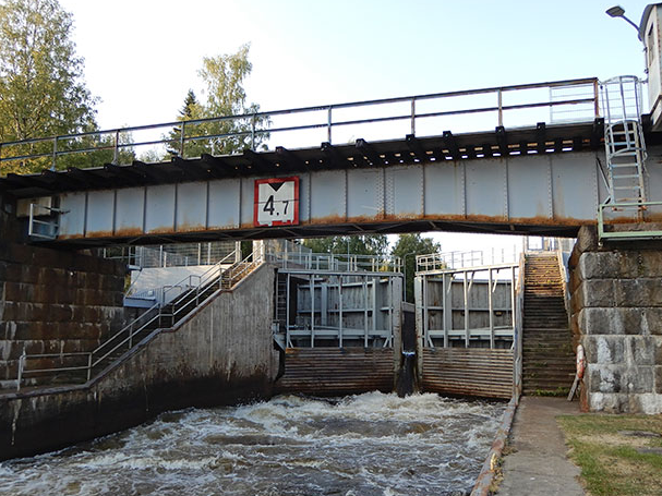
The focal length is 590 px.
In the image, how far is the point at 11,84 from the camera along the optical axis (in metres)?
27.2

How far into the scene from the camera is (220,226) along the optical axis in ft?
59.1

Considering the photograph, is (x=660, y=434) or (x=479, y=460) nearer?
(x=660, y=434)

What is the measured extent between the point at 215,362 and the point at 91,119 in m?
14.8

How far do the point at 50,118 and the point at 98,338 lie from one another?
41.7 ft

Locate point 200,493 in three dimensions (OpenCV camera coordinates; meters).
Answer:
(-2.69, 5.06, 12.16)

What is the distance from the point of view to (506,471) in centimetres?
832

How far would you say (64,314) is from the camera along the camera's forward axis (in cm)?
2024

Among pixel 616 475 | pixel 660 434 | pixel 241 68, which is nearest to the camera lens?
pixel 616 475

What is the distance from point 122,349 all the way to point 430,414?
11807 mm

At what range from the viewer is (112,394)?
60.9 ft

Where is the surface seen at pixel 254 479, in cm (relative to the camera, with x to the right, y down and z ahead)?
(-172, 522, 1325)

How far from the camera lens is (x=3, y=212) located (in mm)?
18850

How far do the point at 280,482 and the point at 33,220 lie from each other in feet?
39.1

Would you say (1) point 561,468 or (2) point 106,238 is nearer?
(1) point 561,468

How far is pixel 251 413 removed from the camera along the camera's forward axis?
2314 cm

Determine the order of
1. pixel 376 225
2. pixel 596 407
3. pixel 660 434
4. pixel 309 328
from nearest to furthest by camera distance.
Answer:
1. pixel 660 434
2. pixel 596 407
3. pixel 376 225
4. pixel 309 328

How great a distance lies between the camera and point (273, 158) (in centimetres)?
1676

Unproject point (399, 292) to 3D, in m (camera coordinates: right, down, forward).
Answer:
(3.90, 2.53, 32.97)

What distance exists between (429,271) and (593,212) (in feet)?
58.0

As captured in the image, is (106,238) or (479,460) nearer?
(479,460)

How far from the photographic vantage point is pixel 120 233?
19.0 metres

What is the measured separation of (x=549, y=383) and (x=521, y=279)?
8835 mm
